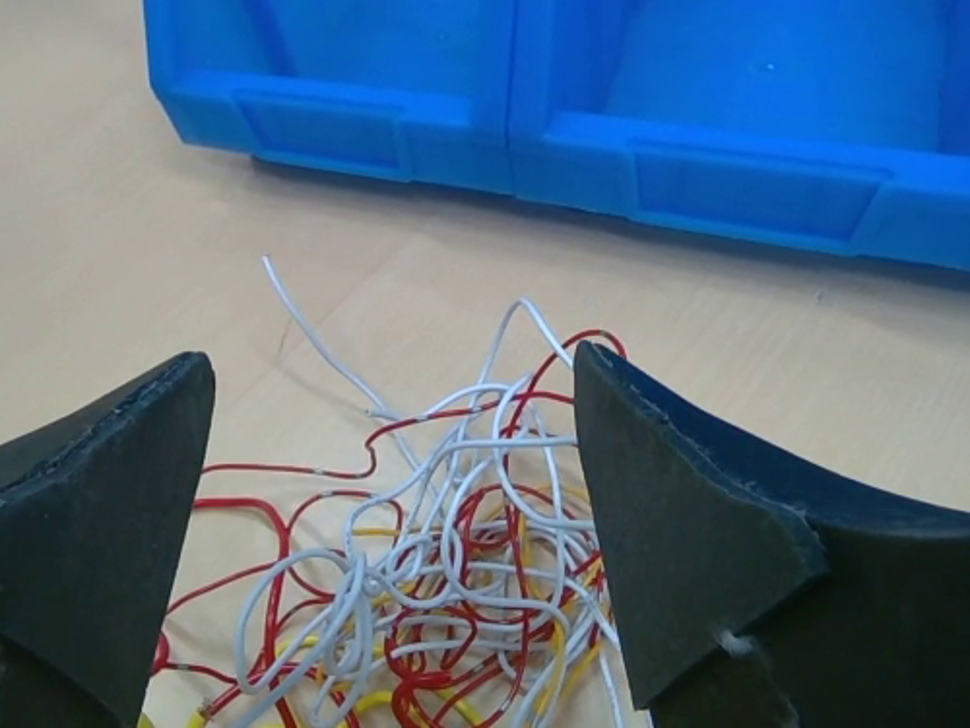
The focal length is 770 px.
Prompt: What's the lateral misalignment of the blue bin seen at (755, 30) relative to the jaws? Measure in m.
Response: Right by 0.159 m

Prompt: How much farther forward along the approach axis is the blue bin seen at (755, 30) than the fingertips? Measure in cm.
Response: 22.0 cm

